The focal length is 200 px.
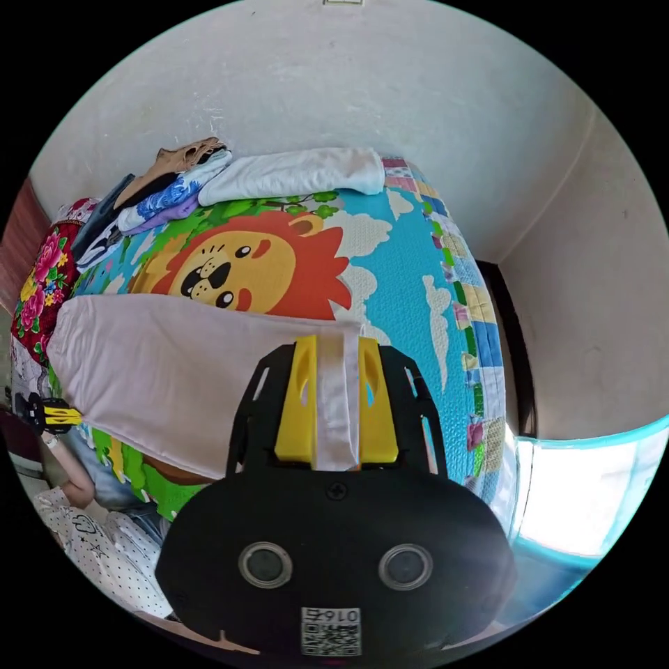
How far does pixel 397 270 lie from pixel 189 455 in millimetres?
494

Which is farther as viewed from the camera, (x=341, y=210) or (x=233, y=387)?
(x=341, y=210)

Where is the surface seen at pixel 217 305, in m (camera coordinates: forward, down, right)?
(0.338, -0.070, -0.235)

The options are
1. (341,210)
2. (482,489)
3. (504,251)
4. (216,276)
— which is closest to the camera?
(482,489)

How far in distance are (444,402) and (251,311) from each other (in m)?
0.35

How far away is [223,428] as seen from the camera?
0.25m

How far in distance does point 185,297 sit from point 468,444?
0.61 m

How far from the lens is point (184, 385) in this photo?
10.67 inches

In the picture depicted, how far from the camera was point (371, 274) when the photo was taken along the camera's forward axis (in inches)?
13.86

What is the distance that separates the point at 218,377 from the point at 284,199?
1.683ft

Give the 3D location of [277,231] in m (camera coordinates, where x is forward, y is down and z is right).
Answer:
(0.412, -0.260, -0.142)

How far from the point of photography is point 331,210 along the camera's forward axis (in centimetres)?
44.1

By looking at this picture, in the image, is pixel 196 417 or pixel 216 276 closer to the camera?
pixel 196 417

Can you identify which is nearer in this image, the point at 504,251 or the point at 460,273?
the point at 460,273

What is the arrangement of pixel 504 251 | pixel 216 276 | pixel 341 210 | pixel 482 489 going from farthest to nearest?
pixel 504 251 → pixel 341 210 → pixel 216 276 → pixel 482 489

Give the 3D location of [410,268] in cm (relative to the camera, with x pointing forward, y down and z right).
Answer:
(35.6, -14.3, 14.3)

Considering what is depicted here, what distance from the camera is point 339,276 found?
35.2cm

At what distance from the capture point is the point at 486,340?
1.086ft

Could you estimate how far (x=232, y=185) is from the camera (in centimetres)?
43.2

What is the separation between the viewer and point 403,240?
15.24 inches

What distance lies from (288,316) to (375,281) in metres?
0.17

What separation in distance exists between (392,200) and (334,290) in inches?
14.15

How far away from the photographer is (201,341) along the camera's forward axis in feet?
0.97
